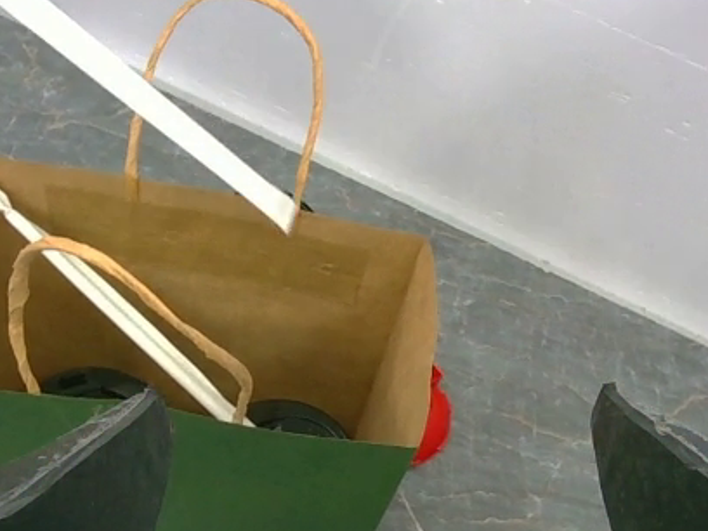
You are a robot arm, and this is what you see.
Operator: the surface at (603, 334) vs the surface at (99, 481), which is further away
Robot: surface at (603, 334)
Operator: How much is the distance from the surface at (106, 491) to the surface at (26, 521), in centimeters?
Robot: 2.5
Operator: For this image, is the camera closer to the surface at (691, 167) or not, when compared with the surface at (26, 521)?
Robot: No.
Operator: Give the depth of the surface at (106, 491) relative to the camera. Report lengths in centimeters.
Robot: 11.5
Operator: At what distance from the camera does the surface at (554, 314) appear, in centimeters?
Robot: 70.3
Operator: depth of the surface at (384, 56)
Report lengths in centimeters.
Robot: 71.1
